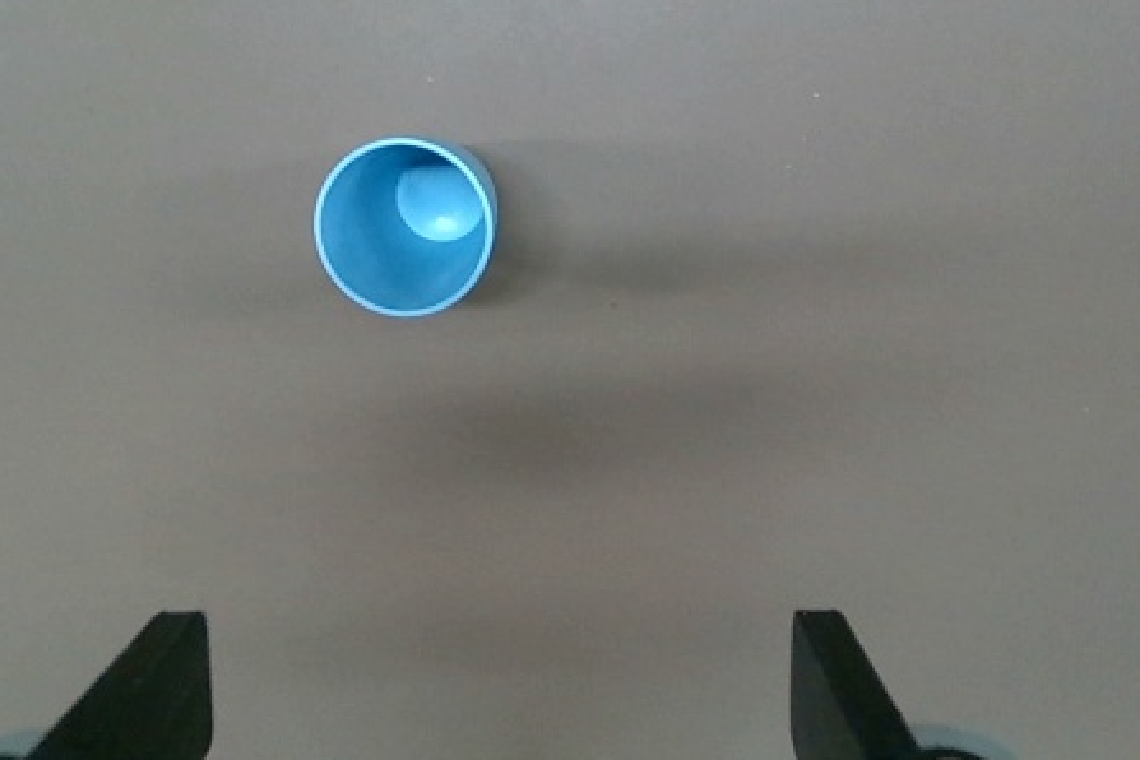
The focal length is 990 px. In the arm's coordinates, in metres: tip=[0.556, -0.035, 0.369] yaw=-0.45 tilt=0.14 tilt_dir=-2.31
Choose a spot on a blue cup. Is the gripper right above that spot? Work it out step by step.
Blue cup: at (409, 207)
Where the gripper would land: (575, 219)
Gap right in the picture ≈ -0.089 m
Gap up in the picture ≈ 0.008 m
Picture right, in the arm's axes = (cos(yaw), sin(yaw)) = (cos(-0.45), sin(-0.45)) = (0.900, -0.435)
Picture up, in the arm's axes = (-sin(yaw), cos(yaw)) = (0.435, 0.900)
Move = gap right * picture right + gap up * picture up = -0.089 * (0.900, -0.435) + 0.008 * (0.435, 0.900) = (-0.077, 0.046) m
Target = tip + move = (0.556, -0.035) + (-0.077, 0.046) = (0.479, 0.011) m
Length of the move = sqrt((-0.077)^2 + 0.046^2) = 0.090 m
Lined up (within 0.02 m)? 0.090 >= 0.02, so no
